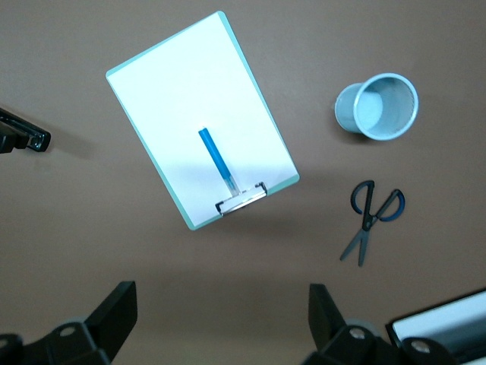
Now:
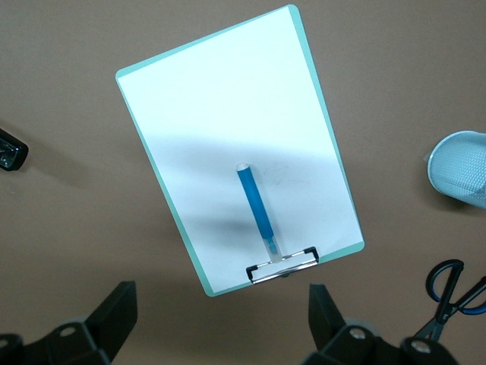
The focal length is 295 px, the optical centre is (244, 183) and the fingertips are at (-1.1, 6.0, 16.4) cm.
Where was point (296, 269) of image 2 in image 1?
[252, 201]
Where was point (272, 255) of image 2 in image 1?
[232, 191]
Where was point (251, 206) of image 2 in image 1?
[211, 156]
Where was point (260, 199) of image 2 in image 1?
[217, 150]
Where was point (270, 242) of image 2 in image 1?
[229, 181]
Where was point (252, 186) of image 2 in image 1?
[210, 141]
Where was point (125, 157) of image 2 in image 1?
[120, 133]
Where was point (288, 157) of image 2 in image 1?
[232, 117]
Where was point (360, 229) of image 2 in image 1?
[293, 164]
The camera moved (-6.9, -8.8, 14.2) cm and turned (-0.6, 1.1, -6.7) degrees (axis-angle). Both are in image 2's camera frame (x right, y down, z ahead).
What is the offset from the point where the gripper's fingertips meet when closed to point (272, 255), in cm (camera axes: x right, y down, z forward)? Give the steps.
Same point in image 1: (232, 191)
Lens distortion: small
With the camera's turn undone = (232, 191) rotated by (0.6, -1.1, 6.7) degrees = (226, 186)
Disparity in y = 186 - 255 = -69 px
Pixels from centre = 186 - 183 = 3 px
Depth = (focal length * move down - pixels from centre * move ahead) / disparity = (295 * (-8.8) - 3 * 14.2) / (-69) = (-2596 - 42.6) / (-69) = -2638.6 / (-69) = 38.2 cm
Right of the camera = (x - centre x) * depth / focal length = (272 - 244) * 38.2 / 295 = 3.6 cm
Down from the camera = (y - centre y) * depth / focal length = (255 - 183) * 38.2 / 295 = 9.3 cm
Offset = (right, down, depth) - fingertips = (3.6, 9.3, 38.2) - (-1.1, 6.0, 16.4) = (4.7, 3.3, 21.8) cm
Between the fingers? no
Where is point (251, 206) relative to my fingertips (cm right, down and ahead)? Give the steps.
Same point in image 1: (211, 156)
Lens distortion: small
With the camera's turn undone = (211, 156) rotated by (0.6, -1.1, 6.7) degrees = (209, 149)
Disparity in y = 149 - 206 = -57 px
Pixels from centre = 149 - 183 = -34 px
Depth = (focal length * move down - pixels from centre * move ahead) / disparity = (295 * (-8.8) - (-34) * 14.2) / (-57) = (-2596 - (-482.8)) / (-57) = -2113.2 / (-57) = 37.1 cm
Right of the camera = (x - centre x) * depth / focal length = (251 - 244) * 37.1 / 295 = 0.9 cm
Down from the camera = (y - centre y) * depth / focal length = (206 - 183) * 37.1 / 295 = 2.9 cm
Offset = (right, down, depth) - fingertips = (0.9, 2.9, 37.1) - (-1.1, 6.0, 16.4) = (2.0, -3.1, 20.7) cm
Between the fingers? no
